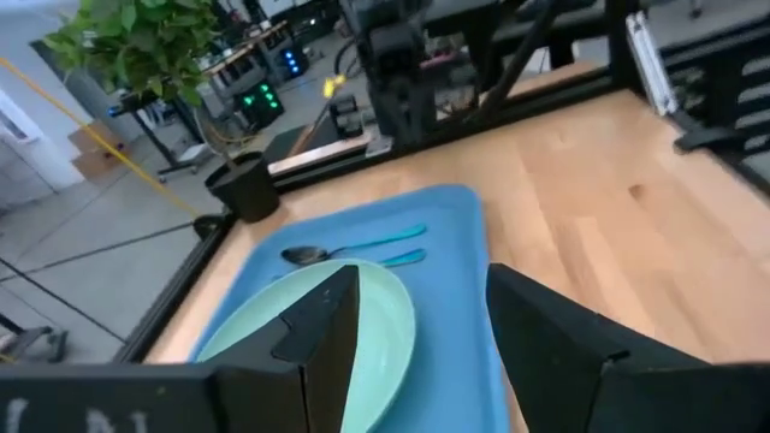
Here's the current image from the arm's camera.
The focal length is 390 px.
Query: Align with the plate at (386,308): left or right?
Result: left
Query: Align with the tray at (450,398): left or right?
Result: right
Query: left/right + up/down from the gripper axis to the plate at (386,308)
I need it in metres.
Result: left 0.01 metres, down 0.17 metres
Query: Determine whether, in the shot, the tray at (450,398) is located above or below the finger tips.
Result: below
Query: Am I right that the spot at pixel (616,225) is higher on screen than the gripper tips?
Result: yes
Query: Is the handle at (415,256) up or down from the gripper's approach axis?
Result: down
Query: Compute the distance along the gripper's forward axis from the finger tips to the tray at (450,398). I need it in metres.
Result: roughly 0.15 metres
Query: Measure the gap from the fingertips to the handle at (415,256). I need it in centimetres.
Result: roughly 36 centimetres
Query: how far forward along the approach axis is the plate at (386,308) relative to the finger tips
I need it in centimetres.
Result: roughly 25 centimetres
